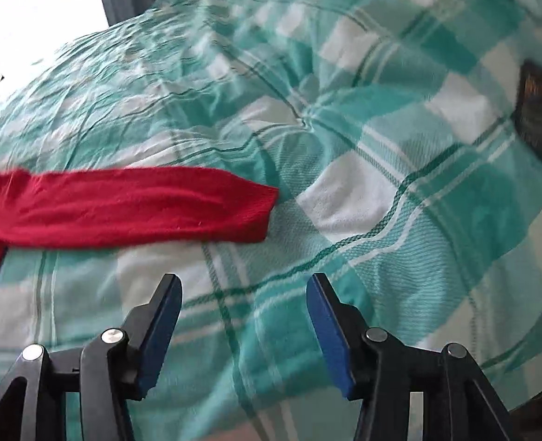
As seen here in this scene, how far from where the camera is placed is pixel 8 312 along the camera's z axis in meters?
0.18

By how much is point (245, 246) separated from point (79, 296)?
15.5 cm

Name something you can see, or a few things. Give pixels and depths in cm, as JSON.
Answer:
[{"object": "bed", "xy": [400, 175], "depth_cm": 21.0}]

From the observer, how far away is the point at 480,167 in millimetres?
189

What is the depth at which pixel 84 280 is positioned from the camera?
21.3cm

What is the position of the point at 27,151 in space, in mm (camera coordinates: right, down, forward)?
(-450, -124, 378)

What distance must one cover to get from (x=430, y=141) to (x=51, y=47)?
3065 mm

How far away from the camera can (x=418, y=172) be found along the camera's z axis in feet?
0.67

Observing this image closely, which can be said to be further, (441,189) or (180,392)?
(441,189)

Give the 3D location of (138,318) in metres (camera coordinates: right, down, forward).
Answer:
(-0.042, 0.032, 0.082)

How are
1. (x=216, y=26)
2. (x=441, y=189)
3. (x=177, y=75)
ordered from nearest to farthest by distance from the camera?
(x=441, y=189), (x=177, y=75), (x=216, y=26)

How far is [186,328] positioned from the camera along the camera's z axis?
18.1 cm

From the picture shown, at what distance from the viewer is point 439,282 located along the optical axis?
0.16m

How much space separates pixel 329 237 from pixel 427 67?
9.24 inches

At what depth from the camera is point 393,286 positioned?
0.18 metres

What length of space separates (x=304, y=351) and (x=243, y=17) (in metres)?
0.71

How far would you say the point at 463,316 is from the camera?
0.523ft

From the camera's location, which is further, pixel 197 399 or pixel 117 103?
pixel 117 103
